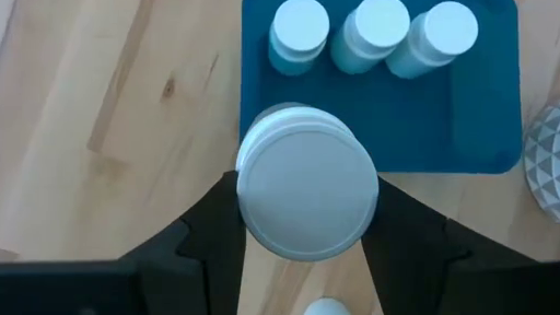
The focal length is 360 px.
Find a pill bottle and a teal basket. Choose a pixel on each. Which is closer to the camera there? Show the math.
Pill bottle: pixel (307, 181), depth ≈ 8.9 cm
Teal basket: pixel (486, 113), depth ≈ 24.5 cm
Comparison: 8.9 < 24.5
Closer: pill bottle
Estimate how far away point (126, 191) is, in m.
0.286
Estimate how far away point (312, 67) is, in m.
0.296
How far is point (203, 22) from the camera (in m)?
0.296
